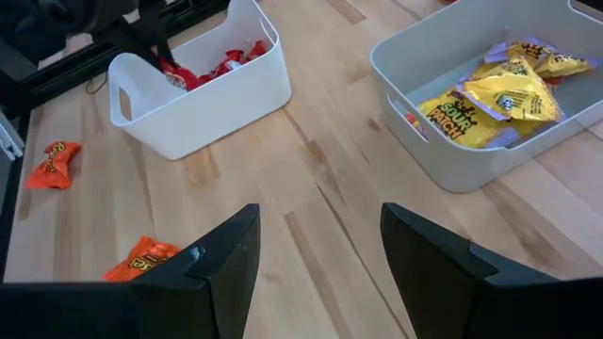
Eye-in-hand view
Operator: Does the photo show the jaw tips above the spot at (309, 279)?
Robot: yes
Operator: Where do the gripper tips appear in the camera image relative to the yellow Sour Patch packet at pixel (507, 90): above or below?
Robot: below
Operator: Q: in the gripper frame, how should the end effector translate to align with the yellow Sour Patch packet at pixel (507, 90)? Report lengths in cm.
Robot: 15.6 centimetres right, 2.7 centimetres up
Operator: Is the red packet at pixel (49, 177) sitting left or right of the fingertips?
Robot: left
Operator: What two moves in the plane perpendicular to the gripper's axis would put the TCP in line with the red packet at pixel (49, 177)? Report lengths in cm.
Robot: 33.3 centimetres left, 9.3 centimetres down
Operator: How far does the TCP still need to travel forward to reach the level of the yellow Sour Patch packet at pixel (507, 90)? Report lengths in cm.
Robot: around 15.7 centimetres
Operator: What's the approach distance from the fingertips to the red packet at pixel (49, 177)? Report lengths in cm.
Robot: around 26.4 centimetres
